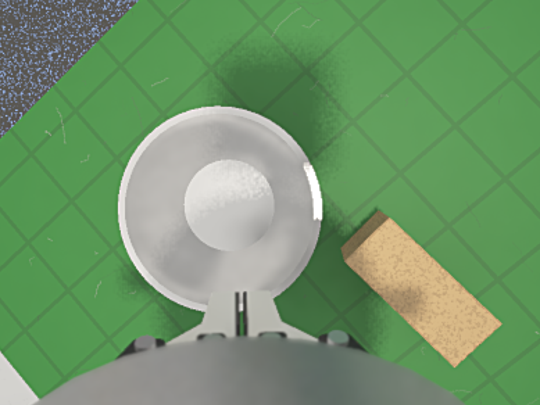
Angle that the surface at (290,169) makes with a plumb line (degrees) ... 33°
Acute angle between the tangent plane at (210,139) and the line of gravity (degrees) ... 37°
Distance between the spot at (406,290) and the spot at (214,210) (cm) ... 10.1 centimetres
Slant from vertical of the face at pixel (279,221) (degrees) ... 42°
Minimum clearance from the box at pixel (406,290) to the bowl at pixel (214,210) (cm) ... 1.4 centimetres
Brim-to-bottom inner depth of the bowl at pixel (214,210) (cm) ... 3.0 centimetres
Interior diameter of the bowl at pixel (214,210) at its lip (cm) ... 8.7 centimetres
